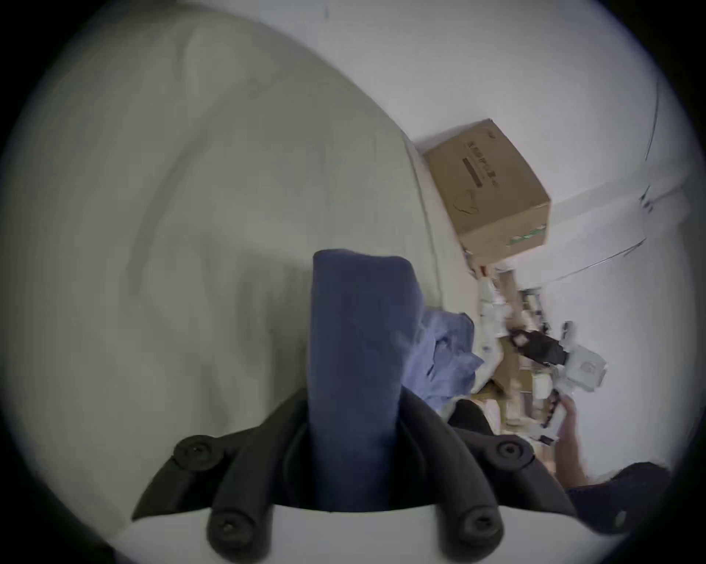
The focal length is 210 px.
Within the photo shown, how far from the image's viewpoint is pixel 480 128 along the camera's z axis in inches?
31.98

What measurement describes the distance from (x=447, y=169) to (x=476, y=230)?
399 mm

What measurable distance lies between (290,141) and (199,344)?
26.5 centimetres

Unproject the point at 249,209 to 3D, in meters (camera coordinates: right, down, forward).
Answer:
(-0.096, -0.068, 0.170)

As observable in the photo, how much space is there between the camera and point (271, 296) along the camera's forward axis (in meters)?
0.167

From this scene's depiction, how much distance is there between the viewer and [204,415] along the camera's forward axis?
0.332 feet

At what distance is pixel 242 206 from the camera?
0.165 meters

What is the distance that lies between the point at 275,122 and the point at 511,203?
0.936 m

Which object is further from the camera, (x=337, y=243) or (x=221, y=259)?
(x=337, y=243)

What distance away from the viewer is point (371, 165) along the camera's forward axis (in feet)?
1.312

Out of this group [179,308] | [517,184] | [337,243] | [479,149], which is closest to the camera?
[179,308]

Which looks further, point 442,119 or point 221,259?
point 442,119

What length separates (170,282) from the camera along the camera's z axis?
0.360ft

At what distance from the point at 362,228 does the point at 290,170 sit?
12.8cm

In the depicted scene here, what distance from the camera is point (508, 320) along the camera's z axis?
1.496 m

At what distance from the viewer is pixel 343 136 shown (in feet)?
1.166

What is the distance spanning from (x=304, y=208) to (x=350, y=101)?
21.27 inches

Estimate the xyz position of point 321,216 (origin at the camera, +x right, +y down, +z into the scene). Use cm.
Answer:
(-3.8, -8.0, 24.0)

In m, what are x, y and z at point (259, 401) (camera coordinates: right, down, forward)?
(-0.072, 0.091, 0.133)

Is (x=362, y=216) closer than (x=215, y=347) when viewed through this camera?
No

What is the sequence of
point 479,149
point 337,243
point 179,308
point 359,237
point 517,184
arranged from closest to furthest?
point 179,308 < point 337,243 < point 359,237 < point 517,184 < point 479,149

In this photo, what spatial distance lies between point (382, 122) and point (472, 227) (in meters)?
0.591

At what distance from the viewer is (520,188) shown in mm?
668
